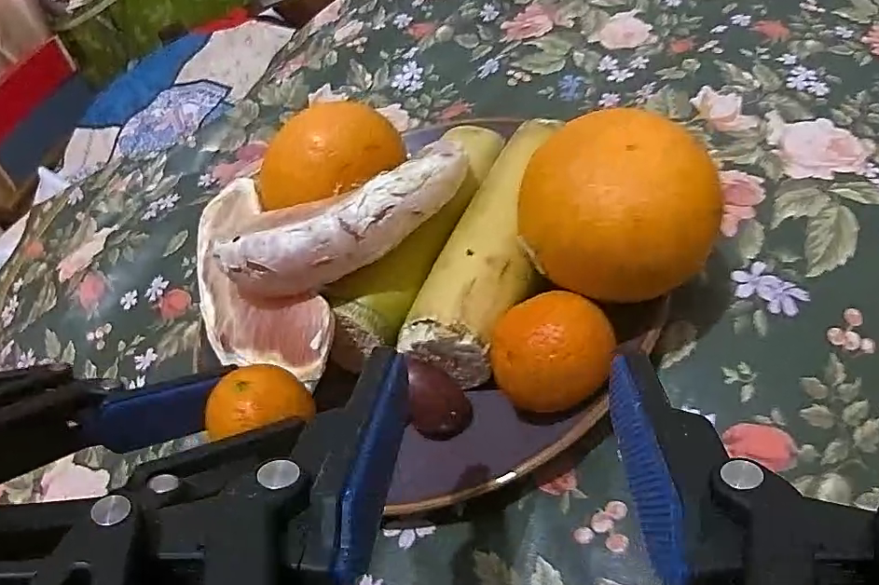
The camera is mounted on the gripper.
need distance the tangerine @ <555, 342> to the big orange @ <622, 195>
Give it in metres. Tell me briefly.
Answer:
As the crow flies, the tangerine @ <555, 342> to the big orange @ <622, 195> is 0.045 m.
Is the big orange @ <622, 195> more than 0.03 m wide, edge to edge?
Answer:
yes
i wonder if the tangerine @ <555, 342> is wider than 0.02 m
Answer:
yes
